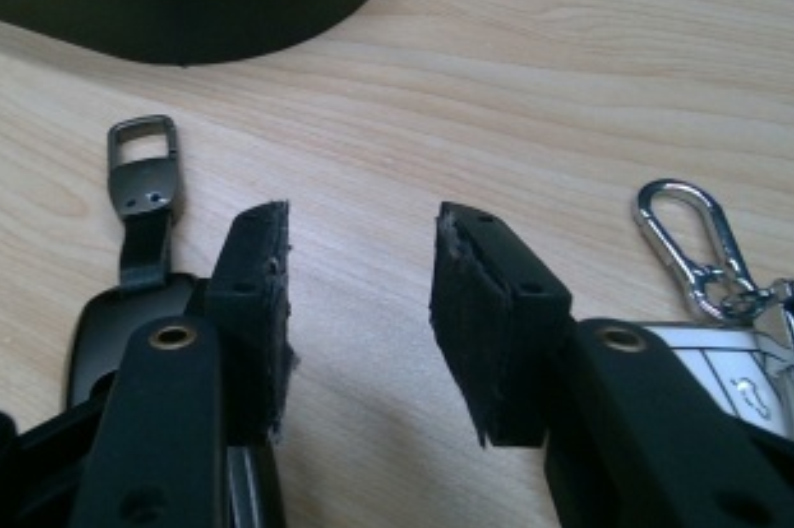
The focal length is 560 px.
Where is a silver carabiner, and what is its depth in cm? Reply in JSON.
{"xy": [736, 307], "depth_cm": 13.0}
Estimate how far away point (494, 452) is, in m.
0.120
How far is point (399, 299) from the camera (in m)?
0.142
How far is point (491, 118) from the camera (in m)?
0.178
